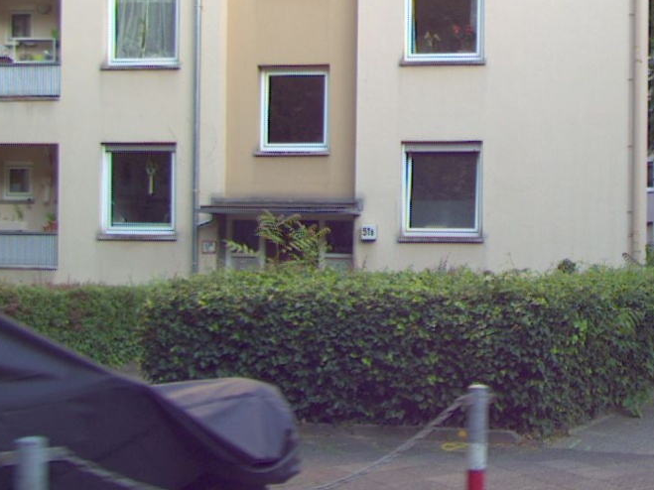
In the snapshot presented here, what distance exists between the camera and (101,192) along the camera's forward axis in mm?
17408

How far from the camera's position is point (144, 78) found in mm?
17046

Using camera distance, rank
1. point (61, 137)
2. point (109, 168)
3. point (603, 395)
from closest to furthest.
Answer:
point (603, 395) → point (61, 137) → point (109, 168)

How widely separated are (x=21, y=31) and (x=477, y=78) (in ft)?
28.2

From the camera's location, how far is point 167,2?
17227 millimetres

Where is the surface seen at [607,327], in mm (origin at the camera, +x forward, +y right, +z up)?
(7951, 2349, -668)

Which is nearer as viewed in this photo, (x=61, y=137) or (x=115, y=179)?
(x=61, y=137)

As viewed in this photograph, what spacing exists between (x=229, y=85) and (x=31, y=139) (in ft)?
14.1

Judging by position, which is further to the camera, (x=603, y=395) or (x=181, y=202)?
(x=181, y=202)

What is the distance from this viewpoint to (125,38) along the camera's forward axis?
1741cm

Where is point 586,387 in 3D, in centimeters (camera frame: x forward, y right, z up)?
(808, 220, -116)

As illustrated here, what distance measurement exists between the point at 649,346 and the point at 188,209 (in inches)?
369

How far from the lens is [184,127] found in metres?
16.9

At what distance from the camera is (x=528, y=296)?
734 centimetres

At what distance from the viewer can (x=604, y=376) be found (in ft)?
27.5

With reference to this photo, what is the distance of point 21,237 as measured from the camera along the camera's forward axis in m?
17.7

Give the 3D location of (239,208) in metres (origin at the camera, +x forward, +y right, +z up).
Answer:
(16.95, -1.43, 0.60)

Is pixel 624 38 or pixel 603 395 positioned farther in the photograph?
pixel 624 38

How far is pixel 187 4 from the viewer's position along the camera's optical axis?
16834mm

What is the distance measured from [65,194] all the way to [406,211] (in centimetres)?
585

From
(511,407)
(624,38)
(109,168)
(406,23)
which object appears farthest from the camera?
(109,168)

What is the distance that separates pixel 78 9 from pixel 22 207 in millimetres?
3845

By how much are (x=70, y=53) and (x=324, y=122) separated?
177 inches
